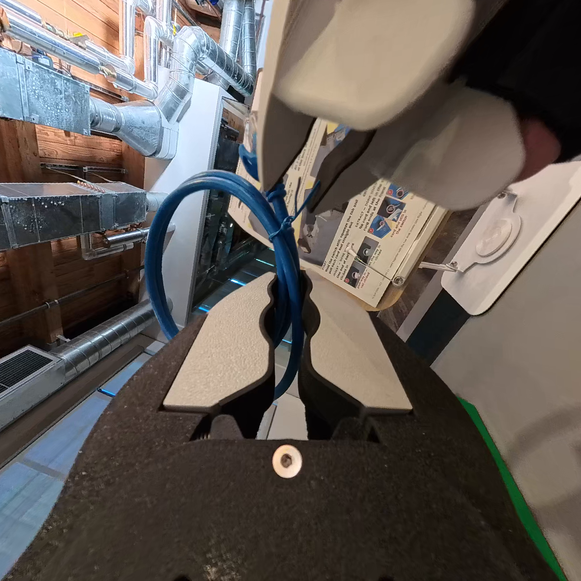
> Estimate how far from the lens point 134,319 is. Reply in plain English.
Point 134,319 appears at a camera distance of 113.3 inches.
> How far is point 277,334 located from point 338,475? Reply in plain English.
Taking depth into account, point 277,334 and point 338,475 are 3.2 inches apart.
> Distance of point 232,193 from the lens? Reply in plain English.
Seen from the camera, point 232,193 lies at a depth of 4.7 inches.
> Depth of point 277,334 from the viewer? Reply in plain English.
The z-distance from the camera to point 277,334 is 5.0 inches.
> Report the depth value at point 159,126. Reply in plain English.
The z-distance from the camera to point 159,126 is 90.9 inches.
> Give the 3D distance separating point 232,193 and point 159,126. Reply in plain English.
Going straight from point 232,193 to point 159,126 covers 115.0 inches.
